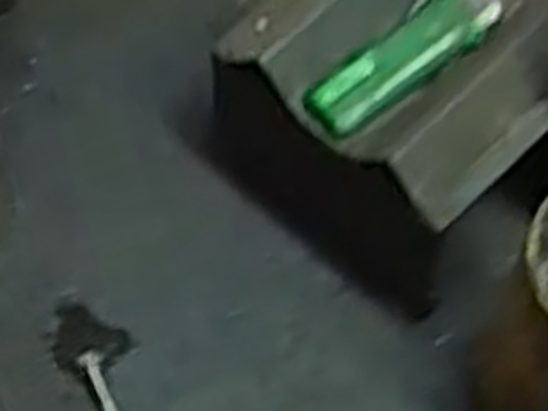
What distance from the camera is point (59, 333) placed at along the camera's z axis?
1.753ft

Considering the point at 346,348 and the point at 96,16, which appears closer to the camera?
the point at 346,348

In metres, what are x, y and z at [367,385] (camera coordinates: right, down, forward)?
(0.037, 0.071, 0.528)

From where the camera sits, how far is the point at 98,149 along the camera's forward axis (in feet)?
1.969

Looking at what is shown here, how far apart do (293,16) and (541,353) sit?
16.5 centimetres

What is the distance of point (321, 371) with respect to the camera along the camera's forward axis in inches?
20.96

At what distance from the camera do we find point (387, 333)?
1.785 feet

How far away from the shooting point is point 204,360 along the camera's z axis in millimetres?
536

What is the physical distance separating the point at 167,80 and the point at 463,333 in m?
0.181

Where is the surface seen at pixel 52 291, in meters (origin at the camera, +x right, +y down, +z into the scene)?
(-0.091, 0.035, 0.548)

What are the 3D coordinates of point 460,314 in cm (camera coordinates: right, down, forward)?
(7.6, 4.4, 54.7)

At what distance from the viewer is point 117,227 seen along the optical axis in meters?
0.576

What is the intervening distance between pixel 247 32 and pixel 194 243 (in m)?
0.096

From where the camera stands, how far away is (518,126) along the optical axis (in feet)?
1.668

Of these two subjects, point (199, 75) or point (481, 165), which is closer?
point (481, 165)

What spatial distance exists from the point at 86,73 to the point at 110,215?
0.080m

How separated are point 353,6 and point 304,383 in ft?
0.486

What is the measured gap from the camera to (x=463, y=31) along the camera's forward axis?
519 mm

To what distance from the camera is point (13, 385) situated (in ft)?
1.711

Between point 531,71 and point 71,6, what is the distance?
0.236 meters
